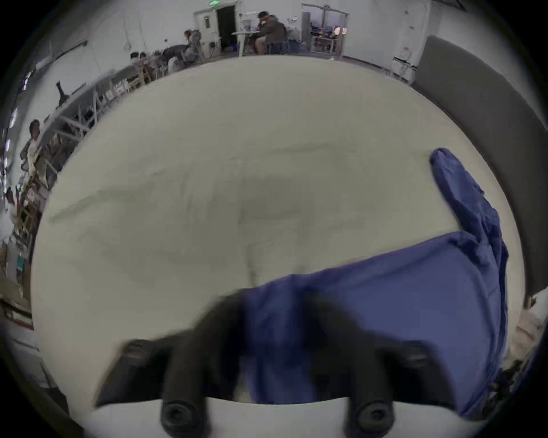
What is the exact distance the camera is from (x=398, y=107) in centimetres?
31.6

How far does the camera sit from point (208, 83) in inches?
13.07

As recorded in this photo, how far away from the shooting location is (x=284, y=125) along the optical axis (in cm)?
26.1

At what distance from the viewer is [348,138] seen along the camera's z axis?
0.184 meters

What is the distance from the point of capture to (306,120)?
0.874ft

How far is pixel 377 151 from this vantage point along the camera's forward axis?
0.578 ft
